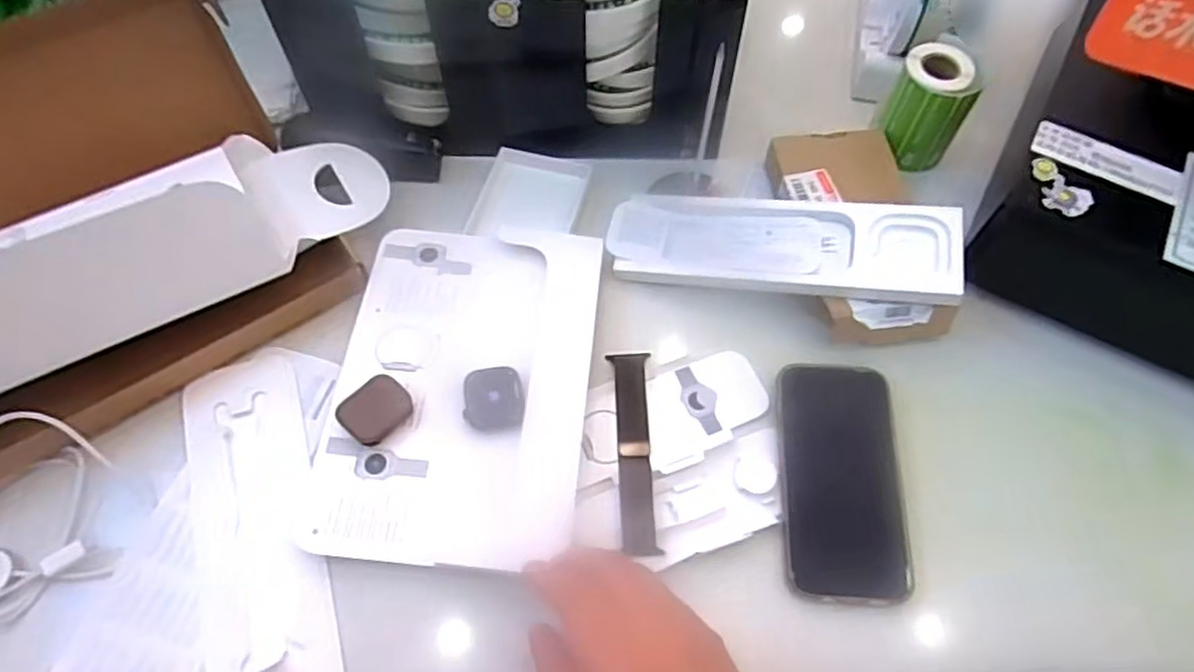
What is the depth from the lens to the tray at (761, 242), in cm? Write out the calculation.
Opposite edges: (604, 242), (963, 257)
Real span across the view ≈ 25.5 cm
Span in the image = sqrt((963 - 604)^2 + (257 - 242)^2) = 359 px
Focal length ≈ 720 px
Distance from the camera = focal length * real span / span in the image = 720 * 25.5 / 359 = 51.1 cm
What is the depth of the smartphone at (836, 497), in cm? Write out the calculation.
Opposite edges: (834, 365), (851, 603)
Real span across the view ≈ 15.0 cm
Span in the image = sqrt((851 - 834)^2 + (603 - 365)^2) = 239 px
Distance from the camera = focal length * real span / span in the image = 720 * 15.0 / 239 = 45.2 cm
